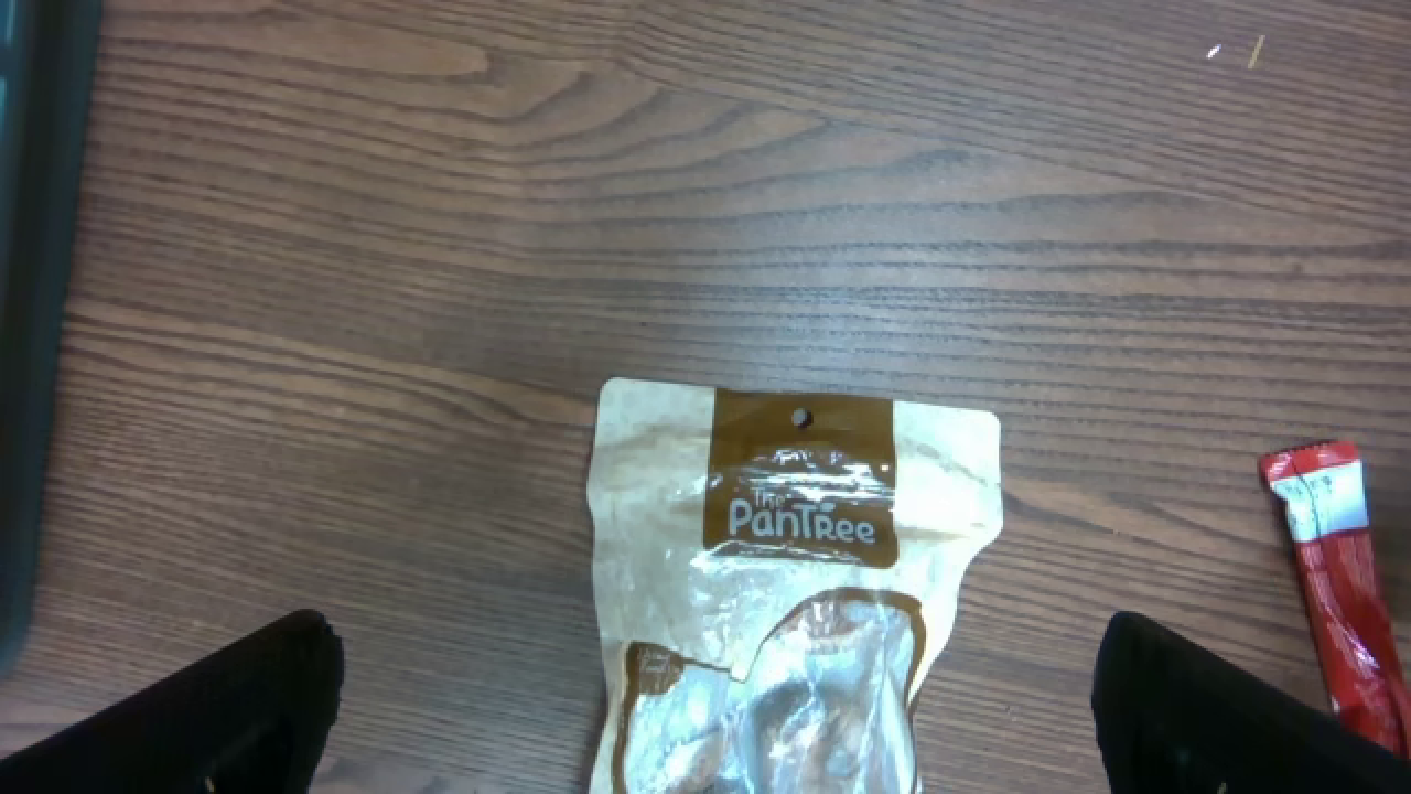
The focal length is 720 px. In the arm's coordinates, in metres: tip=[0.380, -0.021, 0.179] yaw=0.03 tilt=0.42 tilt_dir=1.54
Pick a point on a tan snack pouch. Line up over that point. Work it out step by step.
Tan snack pouch: pixel (801, 508)
Going straight down, the gripper lands at: (693, 477)
Offset right in the picture ≈ 0.039 m
Offset up in the picture ≈ -0.011 m
Picture right, in the arm's axes = (cos(yaw), sin(yaw)) = (cos(0.03), sin(0.03)) = (1.000, 0.030)
Picture up, in the arm's axes = (-sin(yaw), cos(yaw)) = (-0.030, 1.000)
Move = offset right · picture right + offset up · picture up = 0.039 · (1.000, 0.030) + (-0.011) · (-0.030, 1.000) = (0.039, -0.010) m
Goal = tip + move = (0.380, -0.021) + (0.039, -0.010) = (0.419, -0.031) m
Length of the move = √(0.039² + (-0.010)²) = 0.040 m
Lined up to begin with (within 0.02 m)? 0.040 ≥ 0.02, so no
